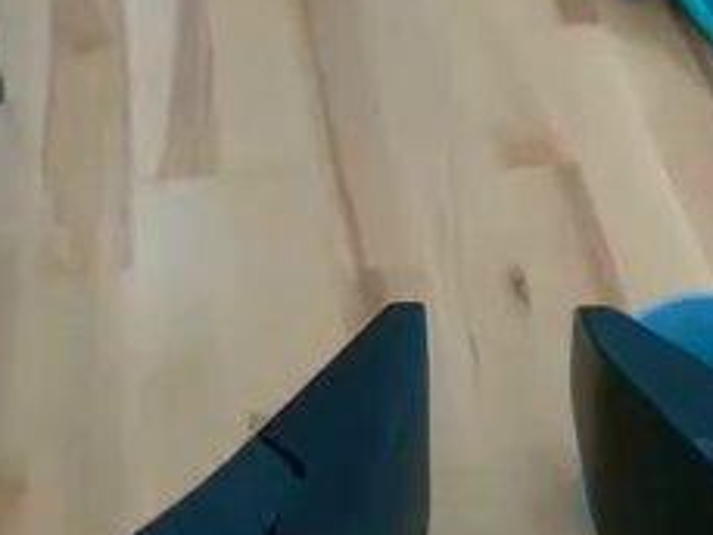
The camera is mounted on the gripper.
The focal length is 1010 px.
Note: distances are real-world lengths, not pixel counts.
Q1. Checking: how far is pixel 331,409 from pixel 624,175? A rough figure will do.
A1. It's about 449 mm.

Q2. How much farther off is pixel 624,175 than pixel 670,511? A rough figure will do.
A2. The gap is 423 mm.

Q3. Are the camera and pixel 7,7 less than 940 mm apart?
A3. yep

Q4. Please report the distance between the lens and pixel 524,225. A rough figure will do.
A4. I'd say 488 mm.

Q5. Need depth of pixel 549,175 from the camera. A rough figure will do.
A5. Depth: 503 mm.

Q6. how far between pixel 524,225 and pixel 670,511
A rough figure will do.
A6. Looks like 413 mm.

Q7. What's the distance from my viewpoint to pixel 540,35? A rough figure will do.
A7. That's 557 mm.

